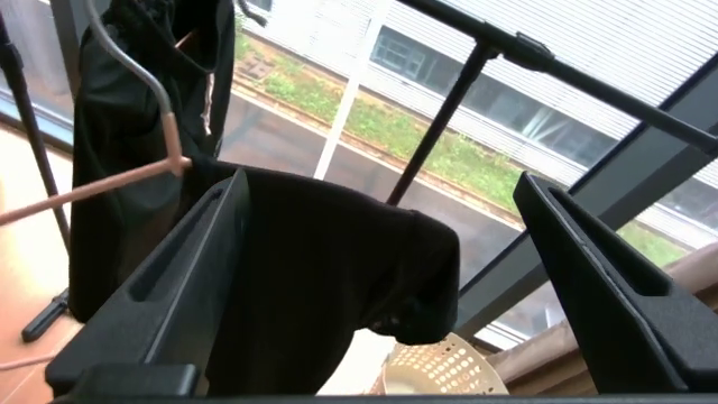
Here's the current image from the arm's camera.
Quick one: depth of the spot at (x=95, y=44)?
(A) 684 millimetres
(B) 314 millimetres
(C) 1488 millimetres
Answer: B
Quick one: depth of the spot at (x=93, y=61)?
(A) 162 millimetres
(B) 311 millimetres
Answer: B
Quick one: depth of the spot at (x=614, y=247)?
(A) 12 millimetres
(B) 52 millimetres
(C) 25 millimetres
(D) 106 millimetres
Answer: D
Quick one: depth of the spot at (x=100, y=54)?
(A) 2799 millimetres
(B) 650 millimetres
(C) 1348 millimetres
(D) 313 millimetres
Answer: D
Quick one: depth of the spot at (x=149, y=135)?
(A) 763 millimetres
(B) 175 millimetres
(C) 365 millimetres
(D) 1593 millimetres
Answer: C
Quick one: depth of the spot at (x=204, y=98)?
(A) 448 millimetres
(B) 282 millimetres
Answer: A
